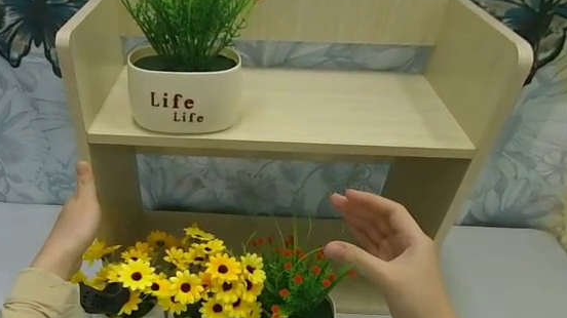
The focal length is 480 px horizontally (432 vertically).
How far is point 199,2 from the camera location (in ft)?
1.443

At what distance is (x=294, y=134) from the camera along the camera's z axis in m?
0.499

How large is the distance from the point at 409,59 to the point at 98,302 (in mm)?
503

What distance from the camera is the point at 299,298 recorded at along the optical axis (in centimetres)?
52.9

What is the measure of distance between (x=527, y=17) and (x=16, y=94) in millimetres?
668

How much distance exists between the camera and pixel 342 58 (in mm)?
665

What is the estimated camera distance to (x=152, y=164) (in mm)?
771

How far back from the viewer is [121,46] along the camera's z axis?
1.935ft

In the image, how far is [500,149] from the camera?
796 millimetres

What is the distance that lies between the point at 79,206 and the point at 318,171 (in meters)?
0.407

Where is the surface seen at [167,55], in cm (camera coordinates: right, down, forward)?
(-11.1, -11.0, 46.2)

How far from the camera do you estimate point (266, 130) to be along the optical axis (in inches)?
19.79

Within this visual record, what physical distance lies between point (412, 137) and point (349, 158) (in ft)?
0.754

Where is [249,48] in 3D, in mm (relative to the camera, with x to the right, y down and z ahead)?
(-46, -161, 654)

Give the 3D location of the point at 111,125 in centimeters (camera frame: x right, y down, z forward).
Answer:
(-17.9, -4.0, 48.7)

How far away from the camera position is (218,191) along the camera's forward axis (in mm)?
817
